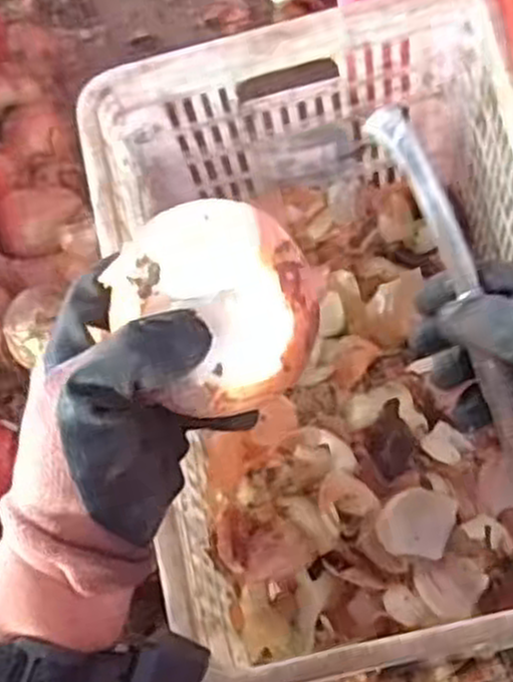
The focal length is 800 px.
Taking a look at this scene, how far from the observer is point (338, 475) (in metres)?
0.642

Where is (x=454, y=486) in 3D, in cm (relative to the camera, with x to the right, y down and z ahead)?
(17.5, 13.0, 68.4)

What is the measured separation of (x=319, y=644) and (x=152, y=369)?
42.0cm

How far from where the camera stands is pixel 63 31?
111.8 cm

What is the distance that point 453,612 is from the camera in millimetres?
635

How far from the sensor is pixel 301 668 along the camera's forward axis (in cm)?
49.5

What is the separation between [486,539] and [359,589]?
123mm

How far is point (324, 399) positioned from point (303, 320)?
1.198ft

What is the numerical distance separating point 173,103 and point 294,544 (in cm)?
39.9

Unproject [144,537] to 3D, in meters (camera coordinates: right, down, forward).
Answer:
(-0.051, 0.091, 0.358)

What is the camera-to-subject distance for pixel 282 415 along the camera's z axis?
2.195 feet

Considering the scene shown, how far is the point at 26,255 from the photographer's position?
860 millimetres

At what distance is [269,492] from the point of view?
25.68 inches

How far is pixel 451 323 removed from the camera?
39.5 cm

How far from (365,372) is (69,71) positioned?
0.596 meters

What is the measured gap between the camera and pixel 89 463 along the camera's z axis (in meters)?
0.333

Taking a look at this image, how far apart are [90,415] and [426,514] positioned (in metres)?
0.424

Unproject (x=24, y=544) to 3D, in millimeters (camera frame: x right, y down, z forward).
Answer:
(-98, 87, 332)
